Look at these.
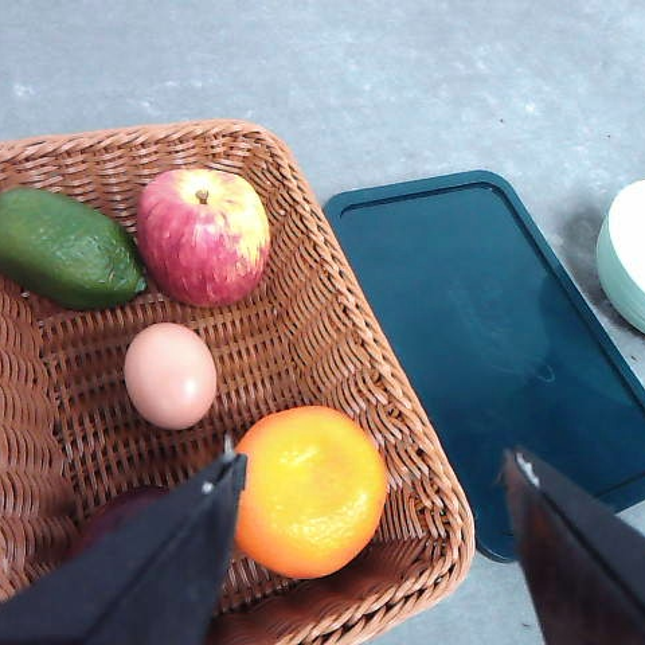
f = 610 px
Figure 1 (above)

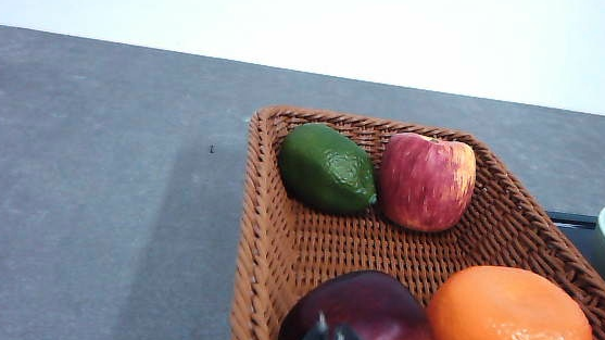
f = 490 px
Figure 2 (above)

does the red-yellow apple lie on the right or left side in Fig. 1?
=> Left
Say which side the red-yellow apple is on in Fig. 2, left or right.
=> Right
